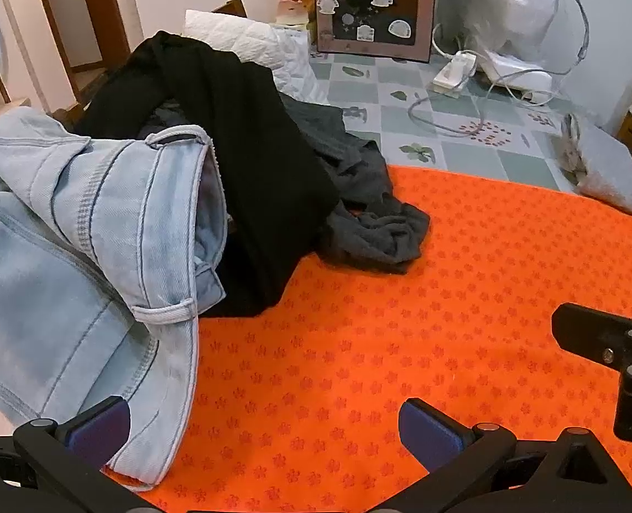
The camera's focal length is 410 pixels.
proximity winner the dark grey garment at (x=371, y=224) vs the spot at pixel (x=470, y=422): the spot at pixel (x=470, y=422)
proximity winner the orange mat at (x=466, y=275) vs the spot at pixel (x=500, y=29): the orange mat at (x=466, y=275)
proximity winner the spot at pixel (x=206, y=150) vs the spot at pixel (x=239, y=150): the spot at pixel (x=206, y=150)
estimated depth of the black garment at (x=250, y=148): 415 mm
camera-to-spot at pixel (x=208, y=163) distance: 363 mm
